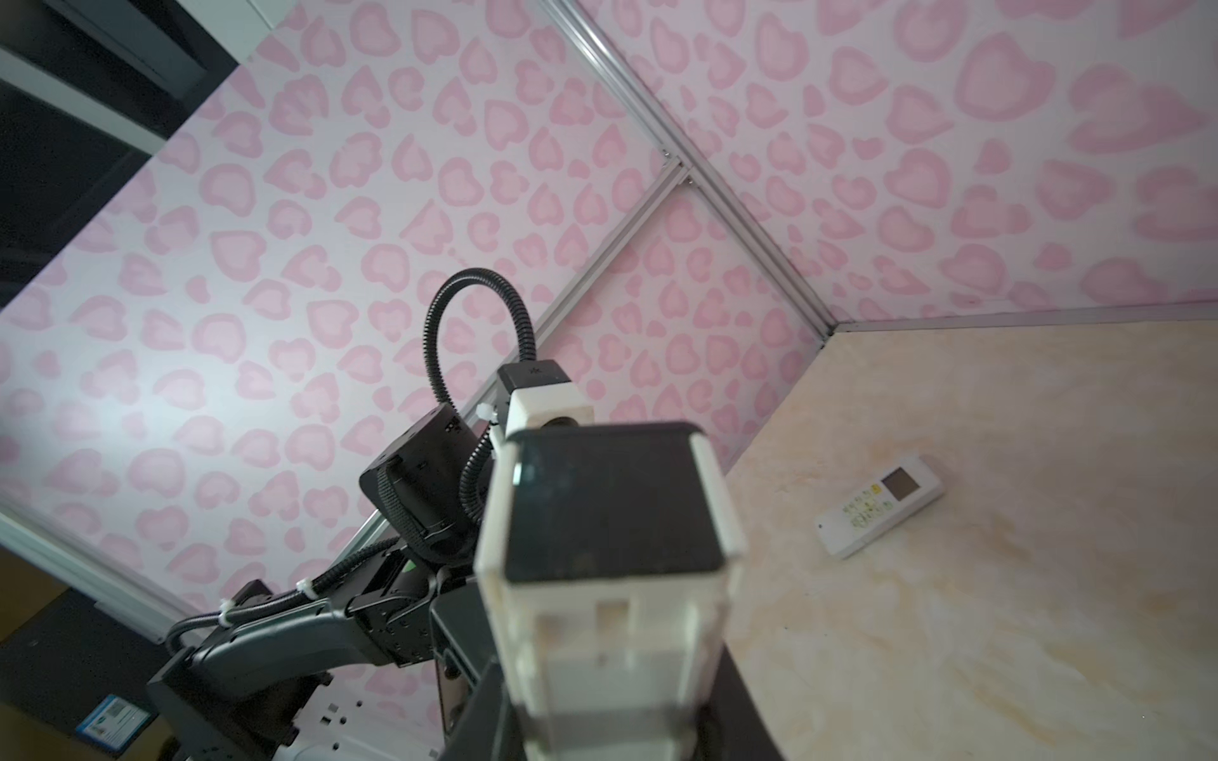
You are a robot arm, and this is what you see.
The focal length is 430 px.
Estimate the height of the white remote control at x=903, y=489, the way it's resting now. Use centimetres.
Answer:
1.7 cm
